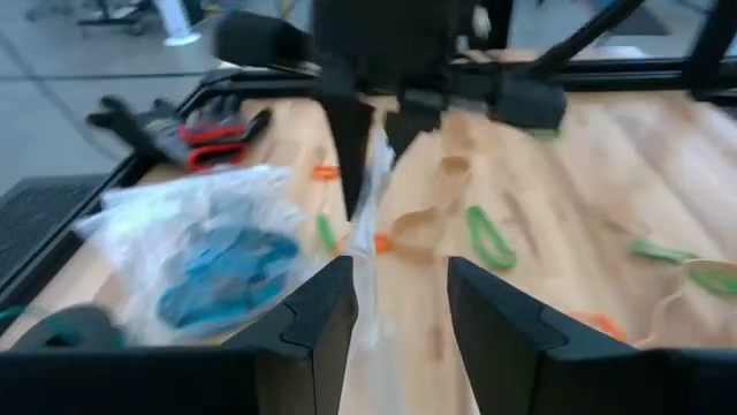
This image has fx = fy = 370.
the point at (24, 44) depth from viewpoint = 336.1 cm
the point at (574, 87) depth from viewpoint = 54.8 cm
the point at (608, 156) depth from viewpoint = 42.7 cm
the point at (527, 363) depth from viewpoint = 6.4 cm
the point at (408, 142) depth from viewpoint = 20.0 cm
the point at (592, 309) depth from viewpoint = 28.1 cm
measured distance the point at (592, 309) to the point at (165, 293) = 32.1 cm
